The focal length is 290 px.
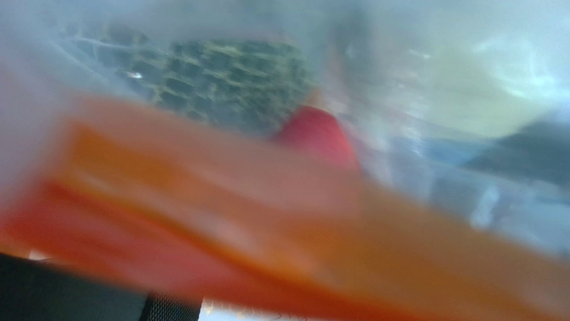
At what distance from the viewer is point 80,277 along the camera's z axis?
0.151 feet
